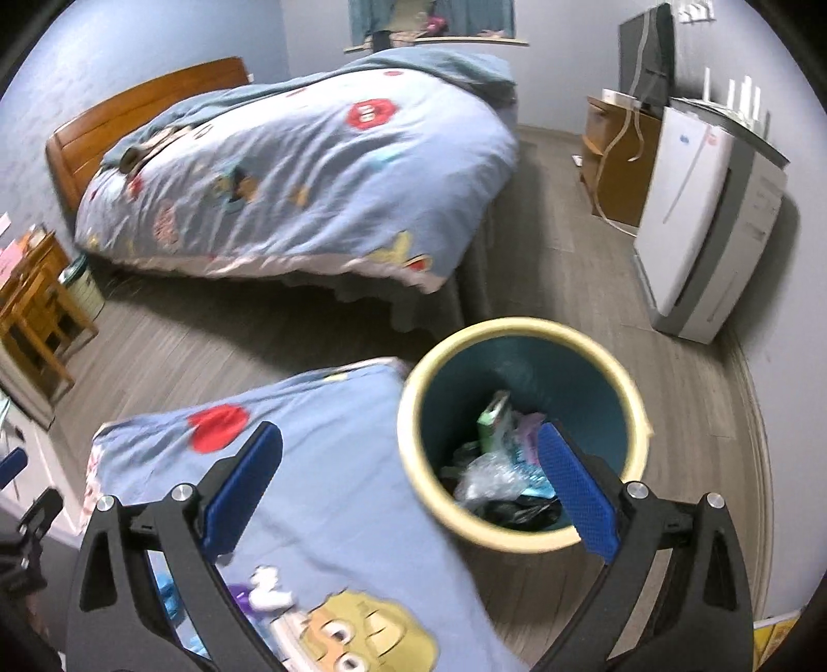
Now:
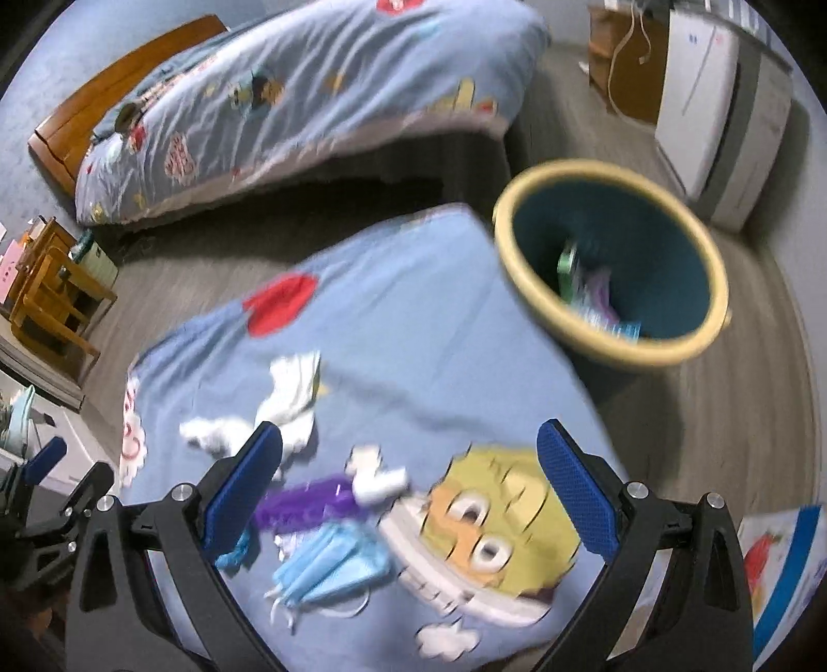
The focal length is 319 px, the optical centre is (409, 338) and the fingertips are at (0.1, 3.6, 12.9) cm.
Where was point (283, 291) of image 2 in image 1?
[222, 416]
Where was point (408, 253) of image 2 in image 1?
[328, 406]
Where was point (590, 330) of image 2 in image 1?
[462, 521]
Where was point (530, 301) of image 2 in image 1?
[413, 486]
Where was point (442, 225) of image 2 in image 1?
[362, 383]
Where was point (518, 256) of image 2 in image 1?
[413, 437]
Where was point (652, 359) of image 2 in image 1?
[541, 545]
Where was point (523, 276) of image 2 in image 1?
[412, 460]
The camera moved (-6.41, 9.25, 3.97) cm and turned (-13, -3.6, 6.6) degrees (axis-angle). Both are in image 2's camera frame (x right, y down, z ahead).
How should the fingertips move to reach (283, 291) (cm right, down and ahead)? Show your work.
Same point in image 1: (222, 416)
Lens distortion: too large to triangulate
Estimated depth ≈ 31.9 cm
Right of the camera ≈ -13.5 cm
Down from the camera ≈ -5.1 cm
Offset = (right, down, depth) - fingertips = (-13.5, -5.1, 31.9) - (0.1, 3.6, 12.9) = (-13.6, -8.7, 19.0) cm
Is that point where the fingertips would close? no
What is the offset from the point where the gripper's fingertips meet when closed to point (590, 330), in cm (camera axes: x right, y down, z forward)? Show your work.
Same point in image 1: (462, 521)
Lens distortion: too large to triangulate
Estimated depth ≈ 21.1 cm
Right of the camera ≈ 13.6 cm
Down from the camera ≈ -0.6 cm
Offset = (right, down, depth) - fingertips = (13.6, -0.6, 21.1) - (0.1, 3.6, 12.9) = (13.5, -4.2, 8.2) cm
Is that point where the fingertips would close? no
